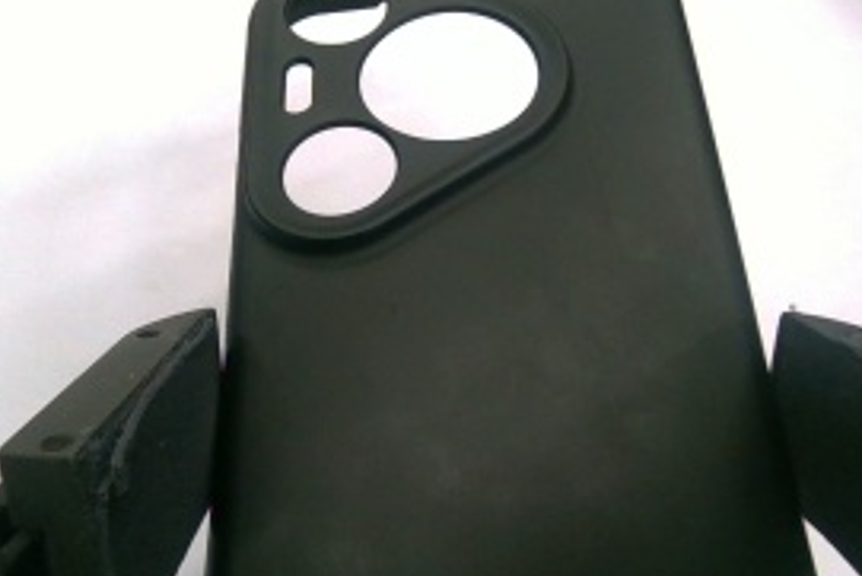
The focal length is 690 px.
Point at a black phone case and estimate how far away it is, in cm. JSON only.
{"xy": [510, 548], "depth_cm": 8.5}
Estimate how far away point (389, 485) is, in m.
0.088
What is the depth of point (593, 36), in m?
0.114
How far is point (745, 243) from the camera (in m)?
0.228
